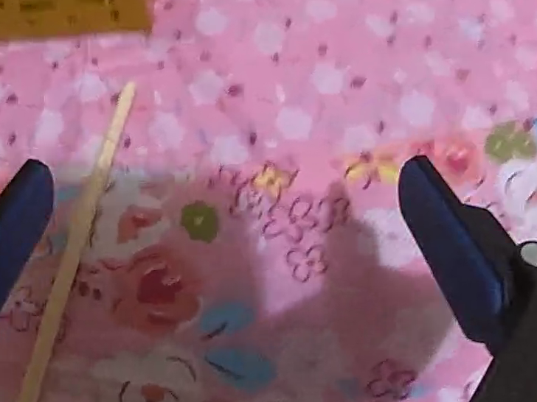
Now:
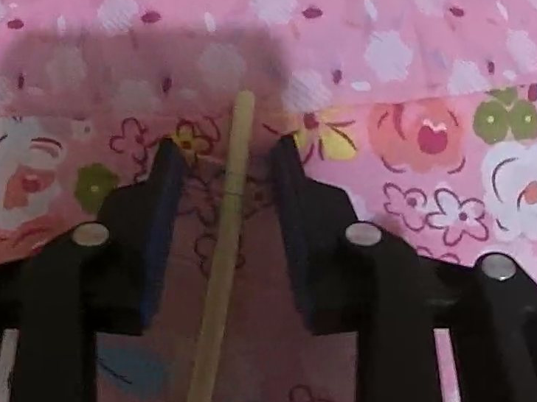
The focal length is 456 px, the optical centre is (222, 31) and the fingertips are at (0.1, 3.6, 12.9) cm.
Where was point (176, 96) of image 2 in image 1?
[261, 147]
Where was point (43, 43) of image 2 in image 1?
[143, 111]
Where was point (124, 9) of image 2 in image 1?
[211, 85]
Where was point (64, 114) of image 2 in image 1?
[167, 165]
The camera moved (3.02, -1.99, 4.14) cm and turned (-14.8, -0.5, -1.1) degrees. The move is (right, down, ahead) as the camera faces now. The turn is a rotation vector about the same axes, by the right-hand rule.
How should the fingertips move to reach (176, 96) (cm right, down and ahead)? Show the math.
Same point in image 1: (261, 147)
Lens distortion: small
With the camera's turn undone = (261, 147) rotated by (14.8, 0.5, 1.1) degrees = (263, 28)
Disparity in x = 263 - 176 = 87 px
Pixels from centre = 263 - 222 = 41 px
Depth = (focal length * move right - pixels from centre * move ahead) / disparity = (456 * 3.02 - 41 * 4.14) / 87 = (1377.12 - 169.74) / 87 = 1207.38 / 87 = 13.9 cm
Right of the camera = (x - centre x) * depth / focal length = (176 - 222) * 13.9 / 456 = -1.4 cm
Down from the camera = (y - centre y) * depth / focal length = (96 - 31) * 13.9 / 456 = 2.0 cm
From the fingertips = (right, down, depth) - fingertips = (-1.4, 2.0, 13.9) - (0.1, 3.6, 12.9) = (-1.5, -1.6, 1.0) cm
Between the fingers? maybe
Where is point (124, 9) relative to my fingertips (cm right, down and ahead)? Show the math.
Same point in image 1: (211, 85)
Lens distortion: small
With the camera's turn undone = (211, 85) rotated by (14.8, 0.5, 1.1) degrees = (215, -34)
Disparity in x = 215 - 124 = 91 px
Pixels from centre = 215 - 222 = -7 px
Depth = (focal length * move right - pixels from centre * move ahead) / disparity = (456 * 3.02 - (-7) * 4.14) / 91 = (1377.12 - (-28.98)) / 91 = 1406.1 / 91 = 15.5 cm
Right of the camera = (x - centre x) * depth / focal length = (124 - 222) * 15.5 / 456 = -3.3 cm
Down from the camera = (y - centre y) * depth / focal length = (9 - 31) * 15.5 / 456 = -0.7 cm
From the fingertips = (right, down, depth) - fingertips = (-3.3, -0.7, 15.5) - (0.1, 3.6, 12.9) = (-3.4, -4.3, 2.6) cm
Between the fingers? no
